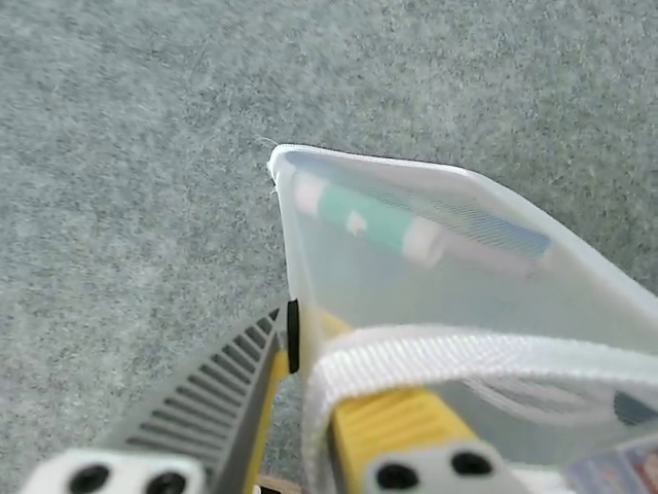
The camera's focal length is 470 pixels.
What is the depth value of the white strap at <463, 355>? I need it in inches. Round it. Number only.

4

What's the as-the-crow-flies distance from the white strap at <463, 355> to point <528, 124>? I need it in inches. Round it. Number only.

10

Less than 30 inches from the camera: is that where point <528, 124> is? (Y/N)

Y

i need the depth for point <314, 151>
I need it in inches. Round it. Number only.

11

